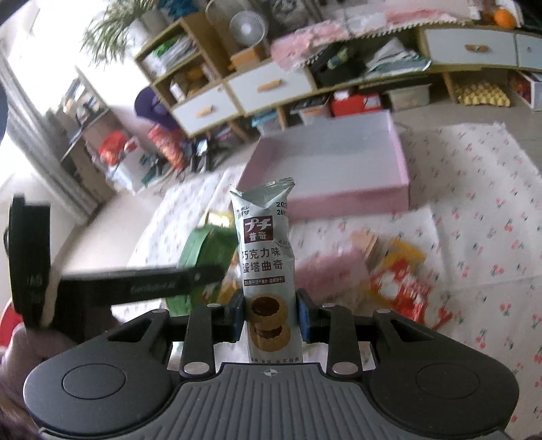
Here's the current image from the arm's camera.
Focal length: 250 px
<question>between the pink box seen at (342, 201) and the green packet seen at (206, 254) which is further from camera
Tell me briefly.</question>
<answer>That would be the pink box.</answer>
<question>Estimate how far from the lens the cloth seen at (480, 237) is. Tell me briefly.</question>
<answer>Estimated at 22 cm.</answer>
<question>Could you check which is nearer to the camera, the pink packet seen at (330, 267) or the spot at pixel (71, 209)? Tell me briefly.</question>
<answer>Closer: the pink packet seen at (330, 267)</answer>
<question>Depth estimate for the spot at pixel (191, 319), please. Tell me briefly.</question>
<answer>8 cm from the camera.</answer>
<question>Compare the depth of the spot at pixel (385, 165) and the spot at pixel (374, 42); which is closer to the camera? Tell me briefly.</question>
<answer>The closer one is the spot at pixel (385, 165).</answer>
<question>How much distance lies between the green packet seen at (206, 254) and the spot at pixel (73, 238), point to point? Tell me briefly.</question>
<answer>Roughly 270 cm.</answer>
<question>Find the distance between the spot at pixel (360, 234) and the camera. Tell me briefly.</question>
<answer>Somewhere near 28 cm.</answer>
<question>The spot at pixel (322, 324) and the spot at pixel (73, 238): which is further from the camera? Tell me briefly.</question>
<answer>The spot at pixel (73, 238) is the farther one.</answer>
